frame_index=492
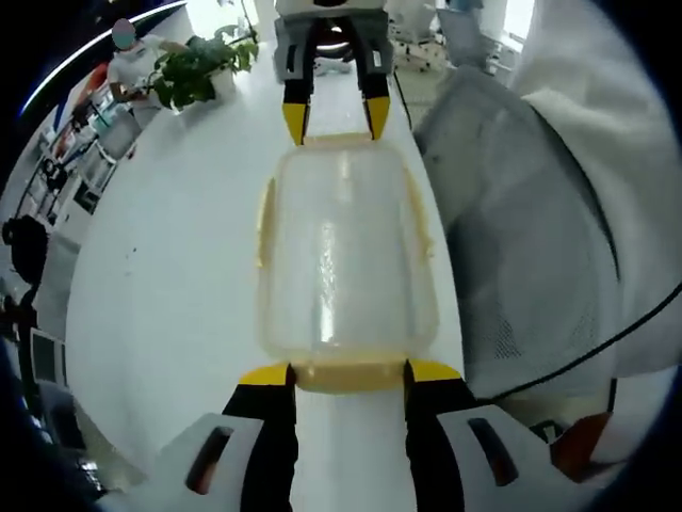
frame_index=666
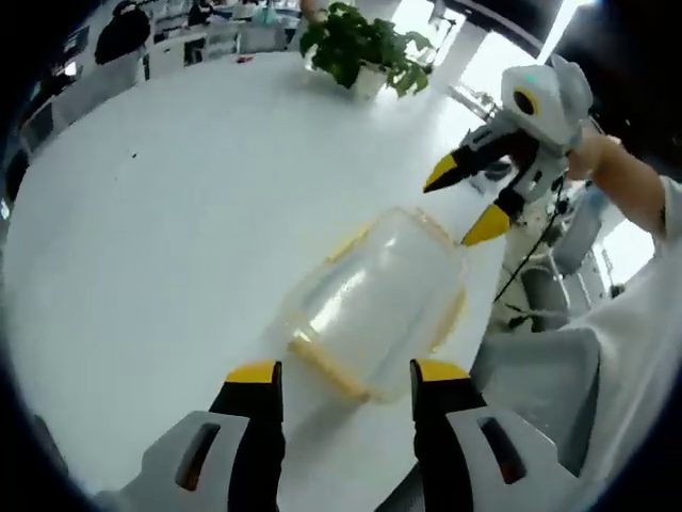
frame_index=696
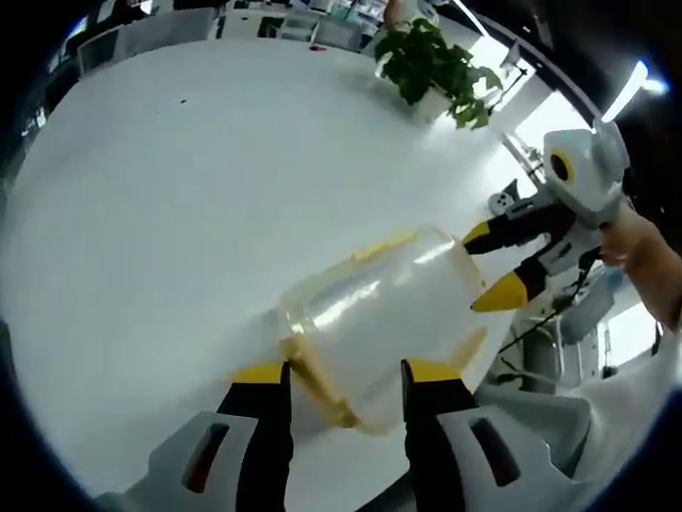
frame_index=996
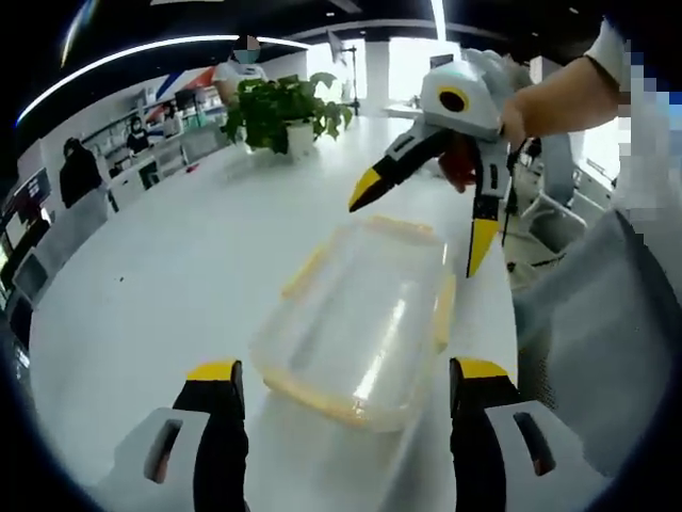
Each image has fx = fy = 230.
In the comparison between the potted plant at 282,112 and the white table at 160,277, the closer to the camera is the white table.
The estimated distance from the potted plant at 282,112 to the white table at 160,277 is 490mm.
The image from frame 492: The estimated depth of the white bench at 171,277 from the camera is 291mm.
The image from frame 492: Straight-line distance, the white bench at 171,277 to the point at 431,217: 416mm.
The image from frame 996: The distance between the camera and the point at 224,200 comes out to 451mm.
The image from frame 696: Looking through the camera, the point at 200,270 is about 166mm away.
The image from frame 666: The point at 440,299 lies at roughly 270mm from the camera.
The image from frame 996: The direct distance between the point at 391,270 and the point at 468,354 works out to 133mm.
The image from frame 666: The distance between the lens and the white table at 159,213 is 202mm.
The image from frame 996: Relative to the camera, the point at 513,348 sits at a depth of 175mm.
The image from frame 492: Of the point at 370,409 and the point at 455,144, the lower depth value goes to the point at 370,409.
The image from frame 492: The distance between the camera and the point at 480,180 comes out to 254mm.
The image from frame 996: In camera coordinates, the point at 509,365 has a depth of 162mm.
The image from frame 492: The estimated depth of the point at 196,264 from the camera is 296mm.
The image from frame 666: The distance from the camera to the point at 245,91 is 405mm.
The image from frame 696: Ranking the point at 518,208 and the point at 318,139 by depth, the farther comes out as the point at 318,139.
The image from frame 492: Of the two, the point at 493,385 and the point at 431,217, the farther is the point at 431,217.
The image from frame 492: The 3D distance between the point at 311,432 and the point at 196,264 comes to 288mm.
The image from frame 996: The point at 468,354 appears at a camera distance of 180mm.
